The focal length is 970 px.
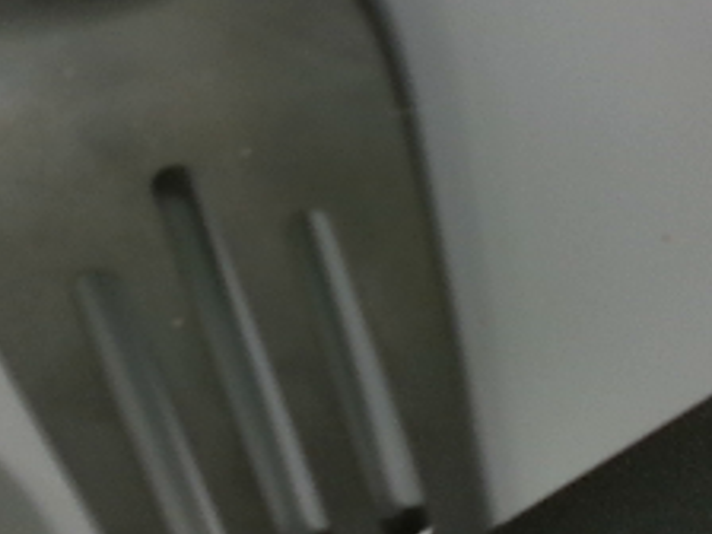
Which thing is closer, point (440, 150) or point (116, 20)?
point (116, 20)

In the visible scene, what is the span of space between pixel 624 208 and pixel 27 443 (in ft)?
0.230

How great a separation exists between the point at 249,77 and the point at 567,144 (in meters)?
0.035

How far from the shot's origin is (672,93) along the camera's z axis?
98 millimetres

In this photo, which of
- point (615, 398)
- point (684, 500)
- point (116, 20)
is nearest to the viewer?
point (116, 20)

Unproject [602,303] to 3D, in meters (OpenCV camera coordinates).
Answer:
(0.028, 0.004, 0.111)

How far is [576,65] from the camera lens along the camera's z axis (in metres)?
0.095

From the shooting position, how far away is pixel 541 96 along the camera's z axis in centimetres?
9.6

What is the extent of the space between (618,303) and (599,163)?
0.019 meters

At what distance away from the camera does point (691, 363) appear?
11.9cm

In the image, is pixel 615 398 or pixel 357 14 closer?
pixel 357 14

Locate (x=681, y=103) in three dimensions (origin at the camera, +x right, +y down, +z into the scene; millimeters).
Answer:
(33, -17, 99)

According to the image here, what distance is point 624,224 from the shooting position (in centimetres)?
10.6

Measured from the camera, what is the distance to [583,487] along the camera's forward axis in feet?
1.008

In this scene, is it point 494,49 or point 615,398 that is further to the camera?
point 615,398

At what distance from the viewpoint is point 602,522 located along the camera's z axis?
0.298 m

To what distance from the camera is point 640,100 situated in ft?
0.321

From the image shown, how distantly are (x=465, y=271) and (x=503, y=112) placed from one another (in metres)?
0.018

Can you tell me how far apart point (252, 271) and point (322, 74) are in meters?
0.018

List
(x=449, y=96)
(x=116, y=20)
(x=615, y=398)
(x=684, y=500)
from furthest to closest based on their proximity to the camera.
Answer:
(x=684, y=500)
(x=615, y=398)
(x=449, y=96)
(x=116, y=20)

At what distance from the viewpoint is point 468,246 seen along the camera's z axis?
10.4cm

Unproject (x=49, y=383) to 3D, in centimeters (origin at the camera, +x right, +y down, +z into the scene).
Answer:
(-2.9, 1.1, 9.1)

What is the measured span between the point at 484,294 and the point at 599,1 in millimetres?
33
